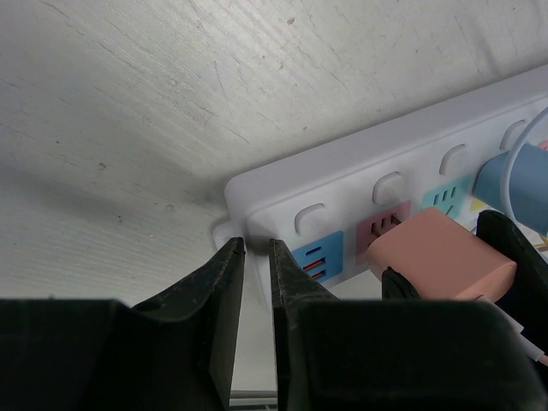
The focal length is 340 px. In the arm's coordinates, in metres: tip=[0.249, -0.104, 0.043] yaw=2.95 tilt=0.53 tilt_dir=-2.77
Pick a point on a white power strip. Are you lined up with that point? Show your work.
White power strip: pixel (326, 199)
Where the gripper would land: (255, 246)
Offset right in the image ≈ 0.032 m
Offset up in the image ≈ 0.018 m
Image right, in the arm's axes = (cos(yaw), sin(yaw)) = (cos(2.95), sin(2.95)) = (-0.982, 0.190)
Image up, in the arm's axes = (-sin(yaw), cos(yaw)) = (-0.190, -0.982)
Move = offset right × image right + offset up × image up = 0.032 × (-0.982, 0.190) + 0.018 × (-0.190, -0.982) = (-0.035, -0.012) m
Target = tip + move = (0.249, -0.104) + (-0.035, -0.012) = (0.214, -0.116) m
Length of the move = √((-0.035)² + (-0.012)²) = 0.037 m
Lined up (within 0.02 m)? 0.037 ≥ 0.02, so no
